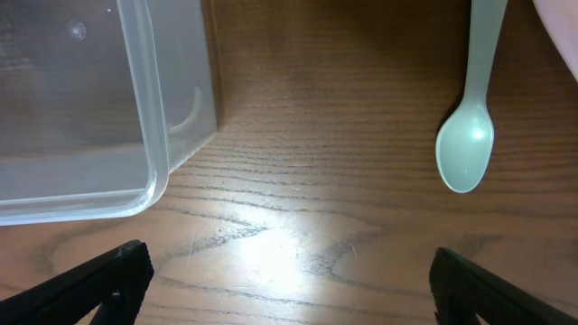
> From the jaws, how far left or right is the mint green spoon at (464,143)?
It's 0.109 metres to the right.
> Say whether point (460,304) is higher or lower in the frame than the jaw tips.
Point (460,304) is lower in the frame.
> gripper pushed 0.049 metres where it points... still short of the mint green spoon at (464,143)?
Yes
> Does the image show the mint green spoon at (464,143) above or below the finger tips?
In the image, the mint green spoon at (464,143) is above the finger tips.
